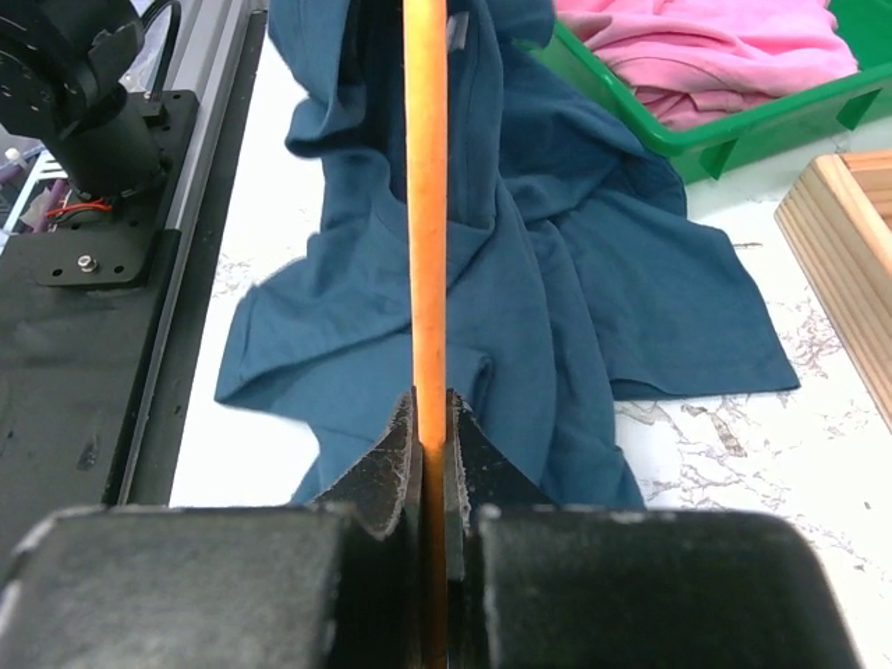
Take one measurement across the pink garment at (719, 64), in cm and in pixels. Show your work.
Physical size ≈ 18.8 cm
Edges: (606, 64), (856, 64)
Size in pixels = 856 - 606 = 250 px
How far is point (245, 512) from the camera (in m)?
0.035
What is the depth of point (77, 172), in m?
0.356
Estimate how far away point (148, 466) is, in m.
0.298
